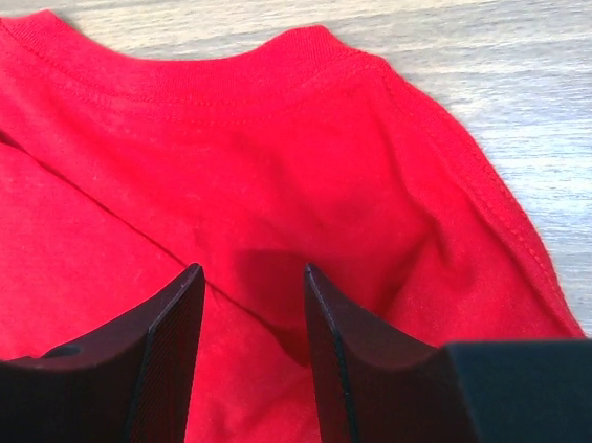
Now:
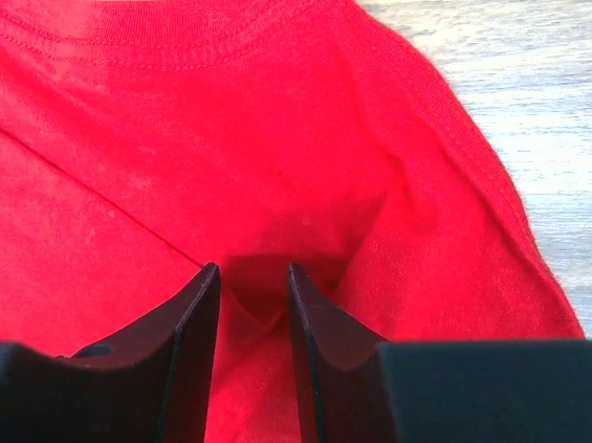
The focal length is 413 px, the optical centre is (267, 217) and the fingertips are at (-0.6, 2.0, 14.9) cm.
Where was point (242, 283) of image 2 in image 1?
[283, 327]
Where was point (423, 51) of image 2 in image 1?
[460, 118]
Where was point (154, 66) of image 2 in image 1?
[203, 121]
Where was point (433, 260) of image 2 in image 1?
[466, 313]
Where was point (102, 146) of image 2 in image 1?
[152, 192]
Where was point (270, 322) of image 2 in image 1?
[309, 364]
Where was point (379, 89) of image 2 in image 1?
[415, 152]
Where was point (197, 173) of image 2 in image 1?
[241, 220]
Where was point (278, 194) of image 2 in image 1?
[317, 243]
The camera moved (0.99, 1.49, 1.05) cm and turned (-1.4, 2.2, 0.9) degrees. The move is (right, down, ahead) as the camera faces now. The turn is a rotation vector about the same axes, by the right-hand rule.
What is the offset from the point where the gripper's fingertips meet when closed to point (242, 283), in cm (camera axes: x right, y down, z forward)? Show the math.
Same point in image 1: (283, 327)
Lens distortion: small
Corrected for the turn = (283, 327) rotated by (1.4, -2.2, -0.9) degrees = (269, 316)
Shift in y = 316 - 283 = 33 px
Pixels from centre = 316 - 217 = 99 px
Depth = (focal length · move down - pixels from centre · move ahead) / shift = (413 · 1.49 - 99 · 1.05) / 33 = (615.37 - 103.95) / 33 = 511.42 / 33 = 15.5 cm
Right of the camera = (x - centre x) · depth / focal length = (242 - 267) · 15.5 / 413 = -0.9 cm
Down from the camera = (y - centre y) · depth / focal length = (283 - 217) · 15.5 / 413 = 2.5 cm
From the fingertips = (right, down, depth) - fingertips = (-0.9, 2.5, 15.5) - (-0.6, 2.0, 14.9) = (-0.3, 0.5, 0.6) cm
Between the fingers? yes
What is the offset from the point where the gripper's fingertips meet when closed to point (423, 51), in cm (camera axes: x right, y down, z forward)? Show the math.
Same point in image 1: (460, 118)
Lens distortion: small
Corrected for the turn = (460, 118) rotated by (1.4, -2.2, -0.9) degrees = (441, 106)
Shift in y = 106 - 51 = 55 px
Pixels from centre = 106 - 217 = -111 px
Depth = (focal length · move down - pixels from centre · move ahead) / shift = (413 · 1.49 - (-111) · 1.05) / 55 = (615.37 - (-116.55)) / 55 = 731.92 / 55 = 13.3 cm
Right of the camera = (x - centre x) · depth / focal length = (423 - 267) · 13.3 / 413 = 5.0 cm
Down from the camera = (y - centre y) · depth / focal length = (51 - 217) · 13.3 / 413 = -5.3 cm
From the fingertips = (right, down, depth) - fingertips = (5.0, -5.3, 13.3) - (-0.6, 2.0, 14.9) = (5.6, -7.3, -1.6) cm
Between the fingers? no
